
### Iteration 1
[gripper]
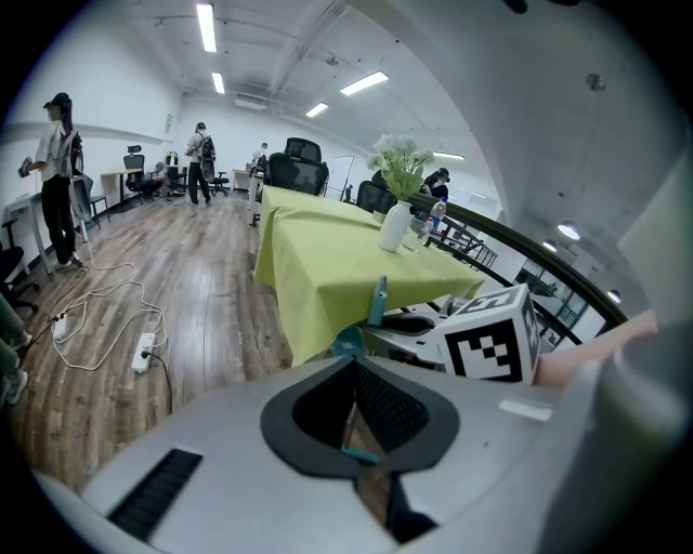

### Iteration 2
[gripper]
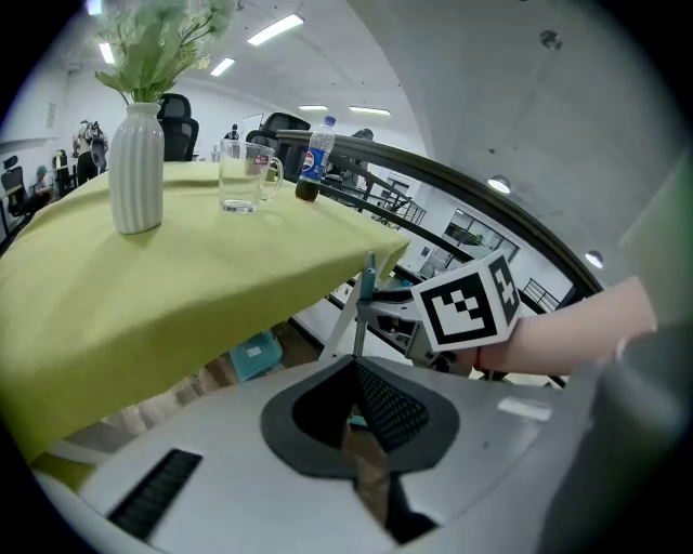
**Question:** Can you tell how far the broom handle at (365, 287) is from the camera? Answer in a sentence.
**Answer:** The broom handle at (365, 287) sits about 9.6 inches away.

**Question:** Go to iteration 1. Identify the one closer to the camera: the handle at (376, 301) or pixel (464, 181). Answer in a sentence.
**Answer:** The handle at (376, 301) is closer to the camera.

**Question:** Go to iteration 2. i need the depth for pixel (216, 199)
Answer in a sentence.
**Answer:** Pixel (216, 199) sits about 8.6 inches away.

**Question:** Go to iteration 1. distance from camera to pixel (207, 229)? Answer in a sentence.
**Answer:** I'd estimate 69.6 inches.

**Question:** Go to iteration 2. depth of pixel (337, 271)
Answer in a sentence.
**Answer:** That's 7.8 inches.

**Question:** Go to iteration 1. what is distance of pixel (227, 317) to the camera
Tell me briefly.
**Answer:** Somewhere near 35.0 inches.

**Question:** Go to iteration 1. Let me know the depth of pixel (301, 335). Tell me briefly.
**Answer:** 6.9 inches from the camera.

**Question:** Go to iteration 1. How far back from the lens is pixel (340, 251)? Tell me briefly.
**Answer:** About 11.3 inches.

